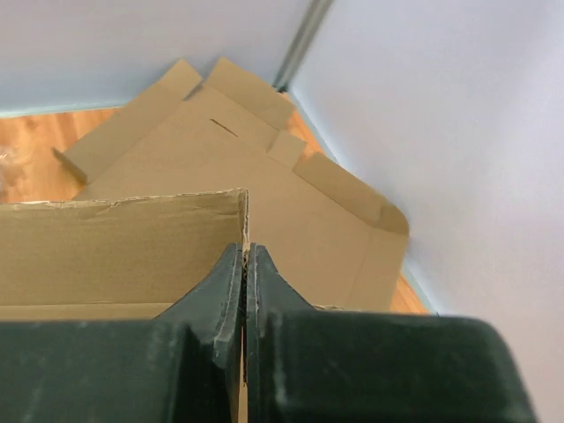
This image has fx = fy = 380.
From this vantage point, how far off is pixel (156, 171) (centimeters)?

Estimated at 58.2 cm.

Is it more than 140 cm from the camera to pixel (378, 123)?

nope

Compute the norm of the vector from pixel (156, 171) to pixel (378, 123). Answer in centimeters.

Roughly 39.9 cm in a straight line.

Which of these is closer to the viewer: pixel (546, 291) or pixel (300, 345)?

Pixel (300, 345) is nearer.

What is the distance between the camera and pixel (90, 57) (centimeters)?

Close to 58.5 cm.

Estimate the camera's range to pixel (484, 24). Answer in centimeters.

About 52.9 cm from the camera.

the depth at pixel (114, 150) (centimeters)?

Depth: 56.6 cm.

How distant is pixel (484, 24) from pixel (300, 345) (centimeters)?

I'd say 62.1 cm.

